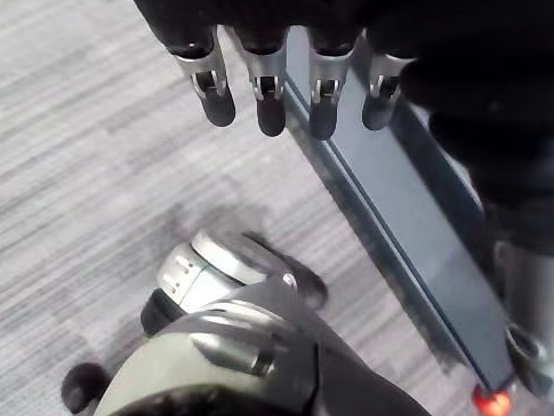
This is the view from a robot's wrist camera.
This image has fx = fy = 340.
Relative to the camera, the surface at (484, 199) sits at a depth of 2.8 inches.
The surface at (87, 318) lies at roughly 21.6 inches from the camera.
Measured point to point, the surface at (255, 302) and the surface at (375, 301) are 18.1 inches apart.
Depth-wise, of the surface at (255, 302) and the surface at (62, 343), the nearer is the surface at (255, 302).
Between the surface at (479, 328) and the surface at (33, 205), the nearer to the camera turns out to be the surface at (479, 328).
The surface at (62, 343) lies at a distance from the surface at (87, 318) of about 1.9 inches.
